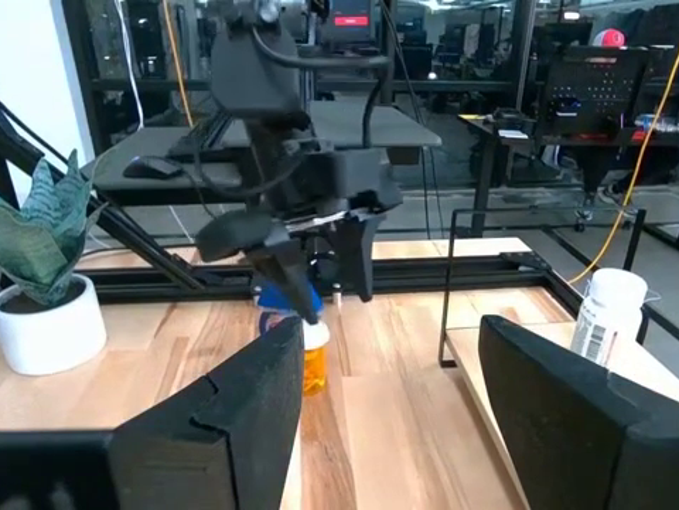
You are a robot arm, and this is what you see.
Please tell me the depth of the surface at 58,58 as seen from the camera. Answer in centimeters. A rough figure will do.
303
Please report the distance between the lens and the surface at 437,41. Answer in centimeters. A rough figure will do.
333
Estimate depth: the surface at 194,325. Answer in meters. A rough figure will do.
0.58
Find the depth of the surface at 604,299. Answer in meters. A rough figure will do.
0.40
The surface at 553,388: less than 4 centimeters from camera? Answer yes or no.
No
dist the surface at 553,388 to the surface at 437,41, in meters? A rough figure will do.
3.69
